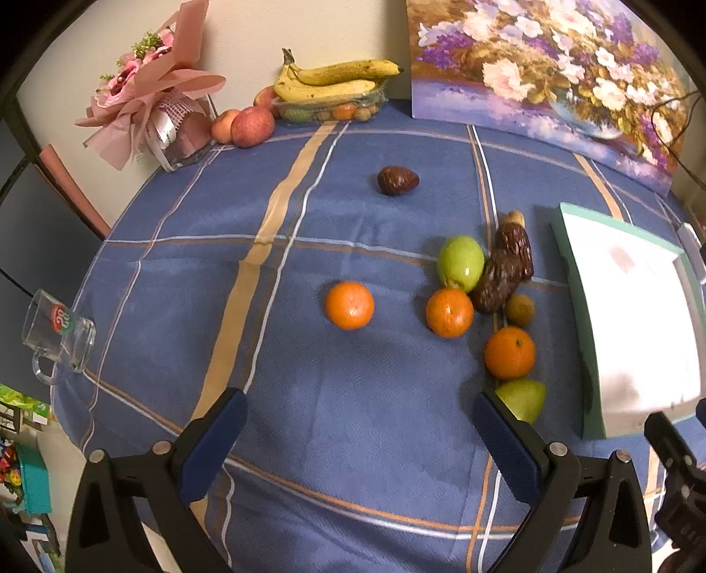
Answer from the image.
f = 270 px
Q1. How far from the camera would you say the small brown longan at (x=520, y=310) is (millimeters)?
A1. 181 mm

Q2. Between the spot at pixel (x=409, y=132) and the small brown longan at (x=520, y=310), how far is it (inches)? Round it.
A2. 12 in

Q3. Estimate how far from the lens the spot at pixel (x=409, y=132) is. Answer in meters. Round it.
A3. 0.33 m

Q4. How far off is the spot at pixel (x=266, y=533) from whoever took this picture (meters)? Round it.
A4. 0.14 m

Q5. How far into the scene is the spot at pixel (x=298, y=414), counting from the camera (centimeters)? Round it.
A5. 19 cm

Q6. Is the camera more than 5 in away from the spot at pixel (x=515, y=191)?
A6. yes

